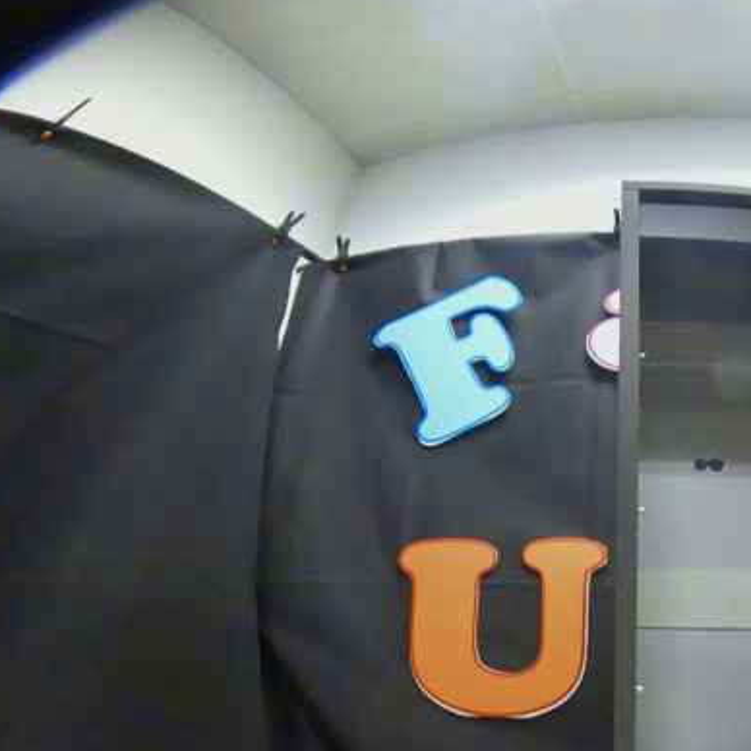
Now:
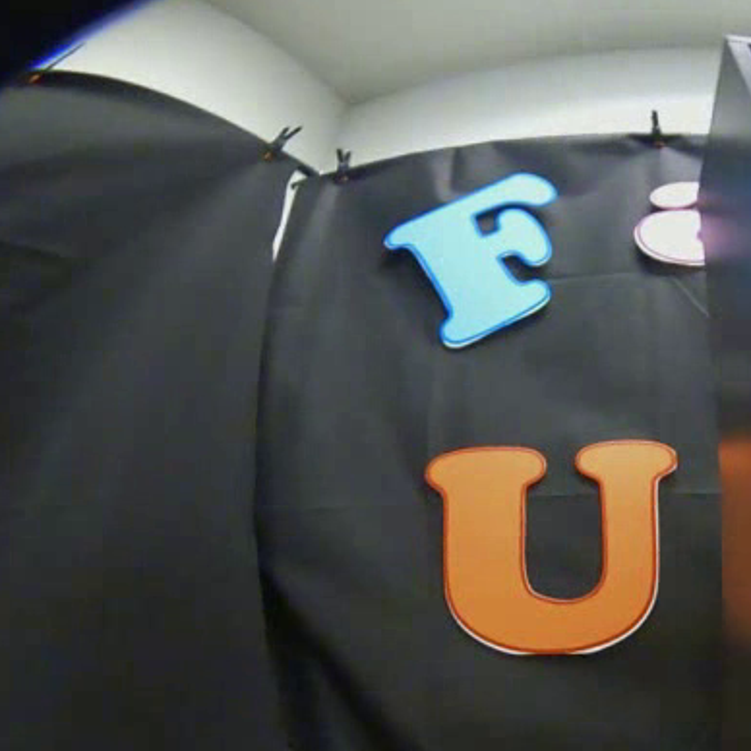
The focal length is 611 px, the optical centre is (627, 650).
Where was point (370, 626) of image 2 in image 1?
[348, 684]
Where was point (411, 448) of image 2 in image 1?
[388, 534]
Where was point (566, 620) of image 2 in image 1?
[508, 689]
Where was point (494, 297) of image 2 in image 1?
[463, 399]
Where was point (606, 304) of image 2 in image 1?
[557, 410]
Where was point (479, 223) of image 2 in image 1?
[454, 326]
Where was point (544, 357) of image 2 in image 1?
[502, 457]
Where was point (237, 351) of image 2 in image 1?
[245, 439]
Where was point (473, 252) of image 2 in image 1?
[448, 355]
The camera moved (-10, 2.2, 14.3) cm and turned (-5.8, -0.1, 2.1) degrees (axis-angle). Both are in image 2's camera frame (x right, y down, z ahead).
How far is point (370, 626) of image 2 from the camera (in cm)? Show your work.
In image 1: (348, 684)
Lens distortion: too large to triangulate
Estimated depth ≈ 74.2 cm
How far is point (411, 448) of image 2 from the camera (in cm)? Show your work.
In image 1: (388, 534)
Lens distortion: too large to triangulate
Estimated depth ≈ 74.3 cm
